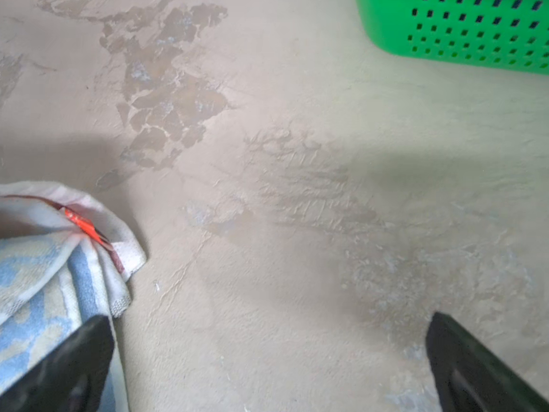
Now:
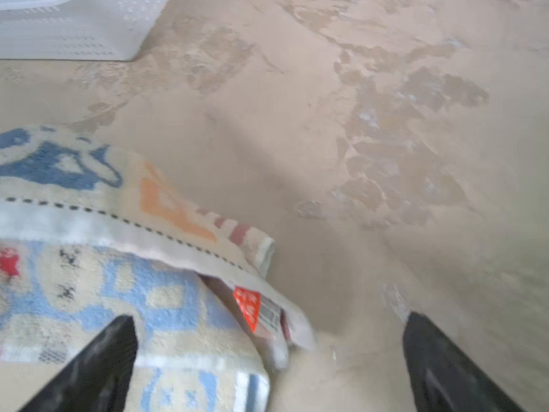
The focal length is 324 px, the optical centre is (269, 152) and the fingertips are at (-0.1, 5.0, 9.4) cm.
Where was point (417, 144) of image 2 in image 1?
[183, 76]
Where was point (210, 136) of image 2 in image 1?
[1, 163]
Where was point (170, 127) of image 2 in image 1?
out of view
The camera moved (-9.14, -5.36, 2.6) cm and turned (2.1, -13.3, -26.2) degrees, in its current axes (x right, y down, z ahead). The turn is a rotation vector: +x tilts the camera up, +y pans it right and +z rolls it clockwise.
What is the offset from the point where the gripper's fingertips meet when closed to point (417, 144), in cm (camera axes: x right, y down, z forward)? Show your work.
Same point in image 1: (183, 76)
Lens distortion: small
Corrected for the turn = (183, 76) rotated by (-2.1, 13.3, 26.2) degrees = (296, 77)
Shift in x = 296 - 417 = -121 px
Pixels from centre = 296 - 269 = 27 px
Depth = (focal length × move right - pixels from centre × move ahead) / shift = (324 × (-9.14) - 27 × 2.6) / (-121) = (-2961.36 - 70.2) / (-121) = -3031.56 / (-121) = 25.1 cm
Right of the camera = (x - centre x) × depth / focal length = (417 - 269) × 25.1 / 324 = 11.5 cm
Down from the camera = (y - centre y) × depth / focal length = (144 - 152) × 25.1 / 324 = -0.6 cm
Offset = (right, down, depth) - fingertips = (11.5, -0.6, 25.1) - (-0.1, 5.0, 9.4) = (11.6, -5.6, 15.7) cm
Is that point where the fingertips would close? no
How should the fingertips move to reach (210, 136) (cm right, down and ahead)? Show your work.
Same point in image 1: (1, 163)
Lens distortion: small
Corrected for the turn = (1, 163) rotated by (-2.1, 13.3, 26.2) degrees = (124, 85)
Shift in x = 124 - 210 = -86 px
Pixels from centre = 124 - 269 = -145 px
Depth = (focal length × move right - pixels from centre × move ahead) / shift = (324 × (-9.14) - (-145) × 2.6) / (-86) = (-2961.36 - (-377)) / (-86) = -2584.36 / (-86) = 30.1 cm
Right of the camera = (x - centre x) × depth / focal length = (210 - 269) × 30.1 / 324 = -5.5 cm
Down from the camera = (y - centre y) × depth / focal length = (136 - 152) × 30.1 / 324 = -1.5 cm
Offset = (right, down, depth) - fingertips = (-5.5, -1.5, 30.1) - (-0.1, 5.0, 9.4) = (-5.4, -6.5, 20.7) cm
Is that point where the fingertips would close? no
